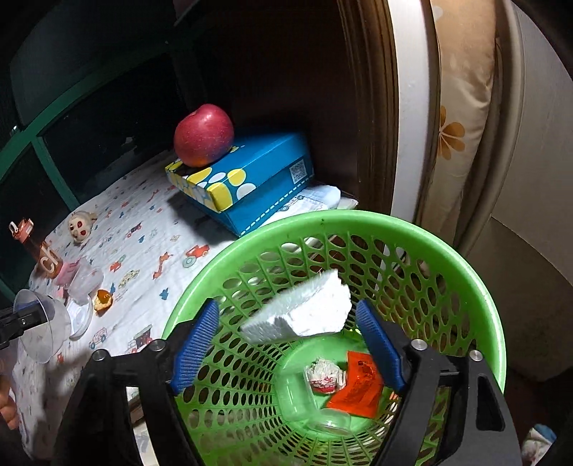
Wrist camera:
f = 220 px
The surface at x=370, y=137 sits 229 mm from the camera.
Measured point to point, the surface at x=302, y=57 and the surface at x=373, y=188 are 200 mm apart.
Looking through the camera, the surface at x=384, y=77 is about 178 mm away.
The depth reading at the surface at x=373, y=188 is 287 mm.
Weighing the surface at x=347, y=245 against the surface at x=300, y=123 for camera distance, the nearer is the surface at x=347, y=245.
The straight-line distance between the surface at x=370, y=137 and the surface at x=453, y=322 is 219 mm.
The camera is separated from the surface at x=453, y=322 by 142 mm.
